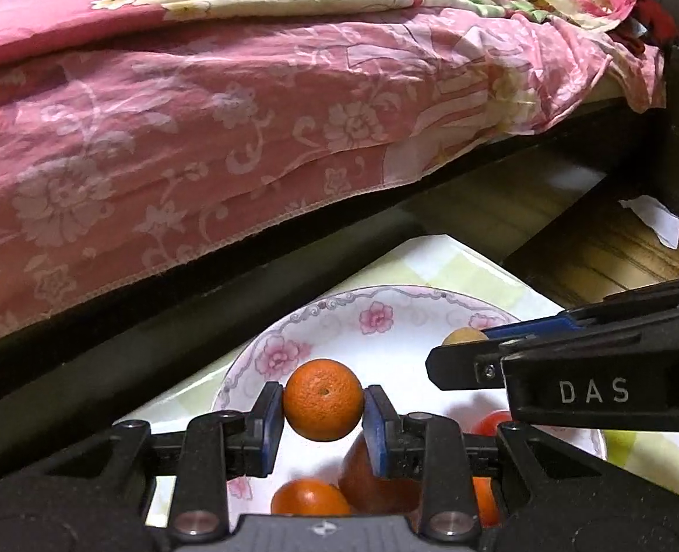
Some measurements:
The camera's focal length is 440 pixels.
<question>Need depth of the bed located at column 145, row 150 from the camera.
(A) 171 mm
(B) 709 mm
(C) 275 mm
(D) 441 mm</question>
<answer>A</answer>
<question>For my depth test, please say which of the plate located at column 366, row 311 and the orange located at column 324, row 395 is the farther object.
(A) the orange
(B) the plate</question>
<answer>B</answer>
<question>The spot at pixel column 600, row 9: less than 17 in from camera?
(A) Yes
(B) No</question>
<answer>B</answer>
